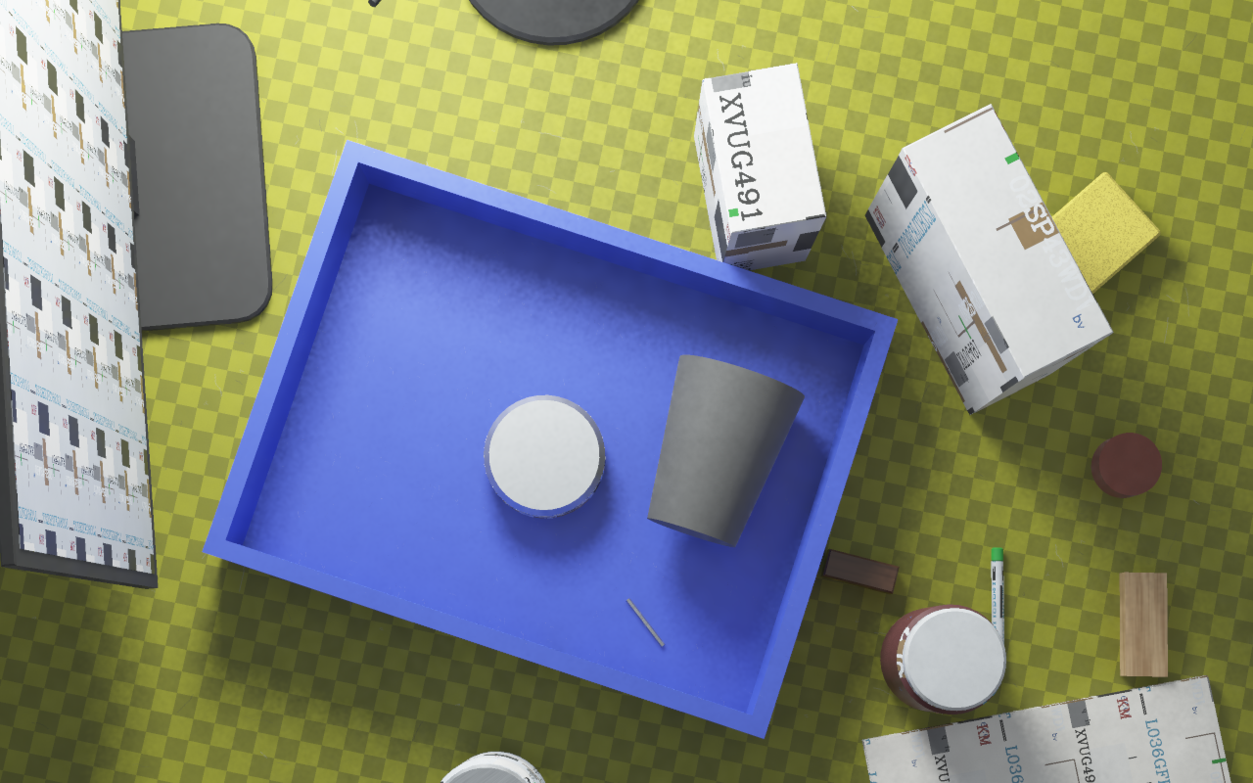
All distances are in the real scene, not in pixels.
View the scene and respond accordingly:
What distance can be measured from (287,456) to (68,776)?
0.888 feet

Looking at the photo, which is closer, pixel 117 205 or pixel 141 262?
pixel 117 205

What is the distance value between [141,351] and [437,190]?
23.1 centimetres

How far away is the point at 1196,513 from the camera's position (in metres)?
1.629

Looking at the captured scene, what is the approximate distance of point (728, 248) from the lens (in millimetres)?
1538

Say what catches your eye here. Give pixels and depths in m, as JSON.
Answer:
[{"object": "pen", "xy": [997, 590], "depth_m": 1.613}]

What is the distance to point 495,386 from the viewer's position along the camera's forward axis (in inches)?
64.32

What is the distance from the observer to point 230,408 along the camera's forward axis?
163.4cm

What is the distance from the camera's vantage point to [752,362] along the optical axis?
5.370 feet

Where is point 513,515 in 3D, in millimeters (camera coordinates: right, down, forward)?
(-80, 88, 1623)

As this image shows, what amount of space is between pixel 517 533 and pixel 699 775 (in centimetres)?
21.3

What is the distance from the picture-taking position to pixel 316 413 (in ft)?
5.350

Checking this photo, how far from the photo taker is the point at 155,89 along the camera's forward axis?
1.651 m

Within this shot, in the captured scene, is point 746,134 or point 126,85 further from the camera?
point 126,85

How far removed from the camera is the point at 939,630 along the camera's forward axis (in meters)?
1.499

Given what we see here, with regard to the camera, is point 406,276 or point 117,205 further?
point 406,276

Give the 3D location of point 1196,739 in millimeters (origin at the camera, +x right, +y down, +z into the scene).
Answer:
(399, 244, 1598)

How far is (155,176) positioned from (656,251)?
1.217ft
